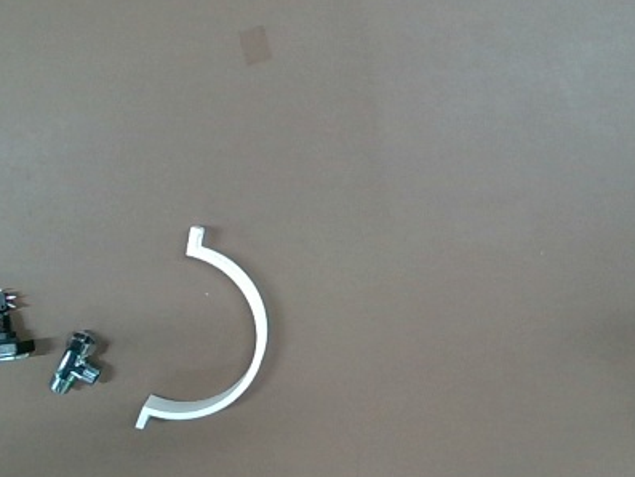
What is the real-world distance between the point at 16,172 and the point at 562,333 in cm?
52.3

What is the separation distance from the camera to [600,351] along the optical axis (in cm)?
57.0

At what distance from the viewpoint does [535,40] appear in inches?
21.54

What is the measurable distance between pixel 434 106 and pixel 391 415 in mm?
288

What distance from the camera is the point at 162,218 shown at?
56.9 centimetres

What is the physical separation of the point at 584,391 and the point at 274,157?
363 mm

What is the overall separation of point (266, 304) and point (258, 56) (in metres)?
0.222

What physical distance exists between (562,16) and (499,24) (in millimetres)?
54

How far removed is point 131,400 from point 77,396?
53 millimetres

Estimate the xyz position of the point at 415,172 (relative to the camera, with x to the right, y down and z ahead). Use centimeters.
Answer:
(8.7, -5.9, 56.0)

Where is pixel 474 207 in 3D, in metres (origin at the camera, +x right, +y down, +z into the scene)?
(0.142, -0.028, 0.561)

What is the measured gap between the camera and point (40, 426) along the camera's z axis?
23.21 inches

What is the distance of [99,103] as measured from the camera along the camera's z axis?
56.0cm

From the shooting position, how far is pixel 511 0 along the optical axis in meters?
0.545

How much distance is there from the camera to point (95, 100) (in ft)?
1.838

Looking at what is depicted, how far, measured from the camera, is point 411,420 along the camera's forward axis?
0.581 metres

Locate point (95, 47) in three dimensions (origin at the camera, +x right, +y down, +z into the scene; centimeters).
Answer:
(-19.6, -16.8, 55.6)

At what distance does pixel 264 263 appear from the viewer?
0.570 metres
